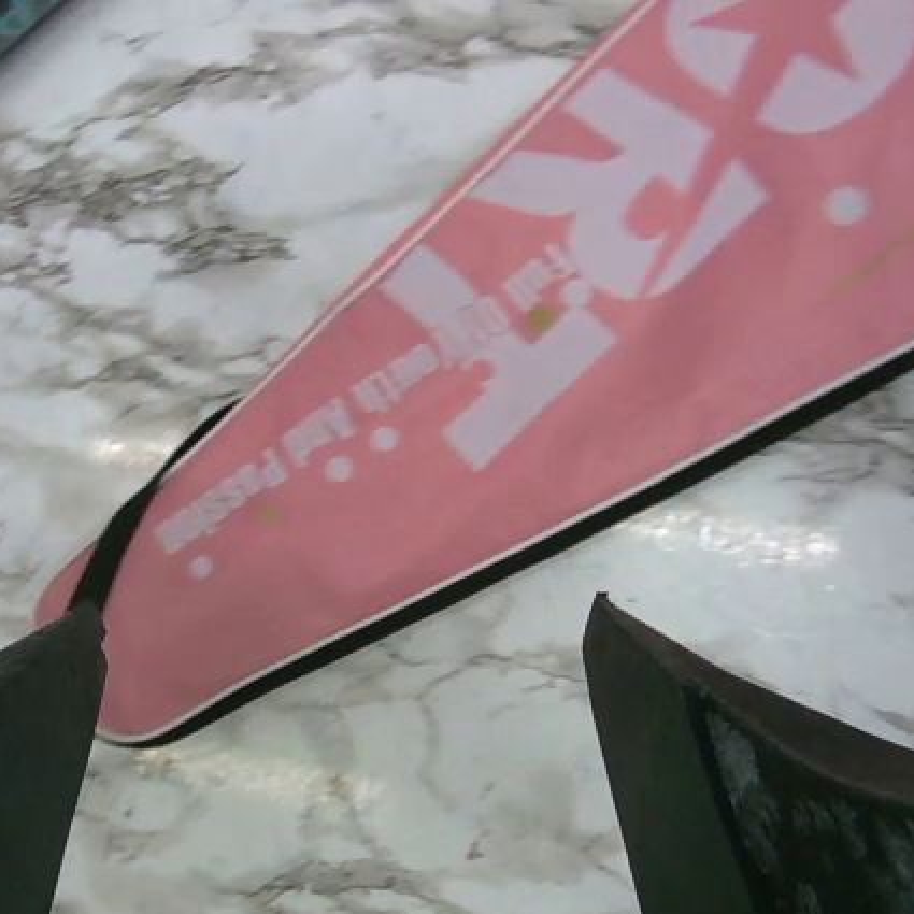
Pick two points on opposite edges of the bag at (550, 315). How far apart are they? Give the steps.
Physical size: about 17.0 cm
Edge pixels: (473, 171), (650, 501)
Size in pixels = sqrt((650 - 473)^2 + (501 - 171)^2) = 374 px
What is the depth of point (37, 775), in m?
0.120
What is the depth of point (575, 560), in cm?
39.0
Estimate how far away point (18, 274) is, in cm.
45.2
